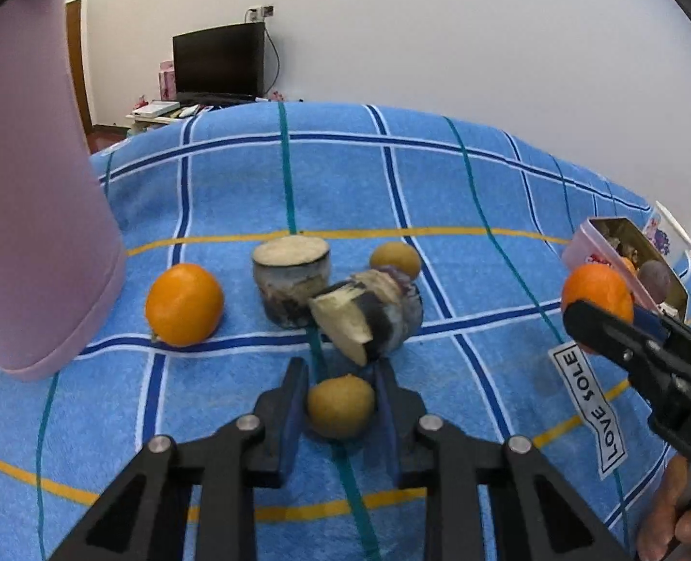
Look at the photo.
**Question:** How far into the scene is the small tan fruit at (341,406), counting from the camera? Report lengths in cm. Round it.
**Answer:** I'd say 10 centimetres.

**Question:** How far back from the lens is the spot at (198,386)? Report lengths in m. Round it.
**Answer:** Roughly 0.11 metres from the viewpoint.

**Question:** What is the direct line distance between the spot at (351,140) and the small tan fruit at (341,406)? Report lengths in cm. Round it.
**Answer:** Roughly 19 centimetres in a straight line.

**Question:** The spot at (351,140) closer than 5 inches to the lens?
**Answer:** nope

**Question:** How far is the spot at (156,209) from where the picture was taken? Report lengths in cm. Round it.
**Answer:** 19 centimetres or so.

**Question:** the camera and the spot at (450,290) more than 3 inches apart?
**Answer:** yep

